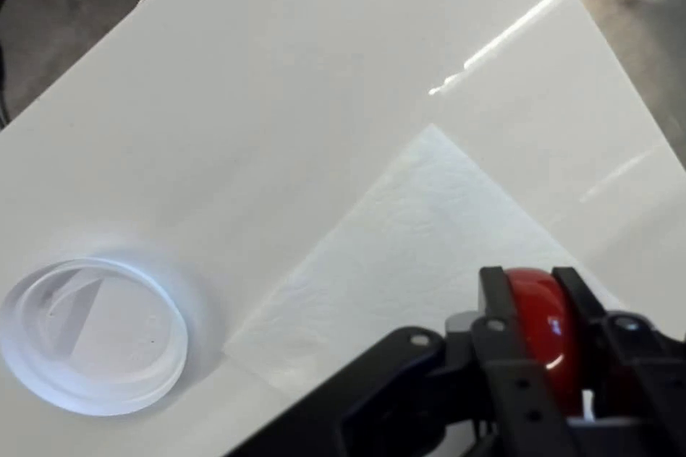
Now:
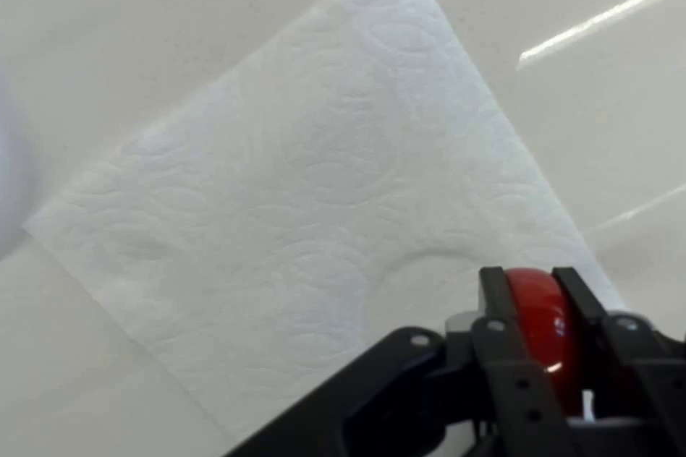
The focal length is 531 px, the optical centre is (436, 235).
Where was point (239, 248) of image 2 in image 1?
[363, 334]
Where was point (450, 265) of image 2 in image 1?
hidden
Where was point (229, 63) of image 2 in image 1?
[337, 221]
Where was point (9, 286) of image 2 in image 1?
[217, 390]
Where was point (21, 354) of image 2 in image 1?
[231, 432]
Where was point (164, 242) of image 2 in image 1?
[313, 341]
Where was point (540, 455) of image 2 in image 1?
on the gripper
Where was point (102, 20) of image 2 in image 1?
[252, 213]
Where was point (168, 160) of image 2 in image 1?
[308, 289]
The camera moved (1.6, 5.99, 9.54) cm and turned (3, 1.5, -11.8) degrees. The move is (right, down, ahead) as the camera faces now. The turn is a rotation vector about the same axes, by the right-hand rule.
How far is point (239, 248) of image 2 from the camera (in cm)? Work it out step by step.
Same point in image 1: (363, 334)
Lens distortion: small
Without the rotation = (363, 334) rotated by (-3, -1.5, 11.8) degrees = (326, 345)
Shift in y = 345 - 248 = 97 px
Pixels from centre = 345 - 235 = 110 px
Depth = (focal length * move down - pixels from centre * move ahead) / shift = (531 * 5.99 - 110 * 9.54) / 97 = (3180.69 - 1049.4) / 97 = 2131.29 / 97 = 22.0 cm
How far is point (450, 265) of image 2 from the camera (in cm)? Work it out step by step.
Same point in image 1: hidden, so can't triangulate
Estimated depth ≈ 22.7 cm
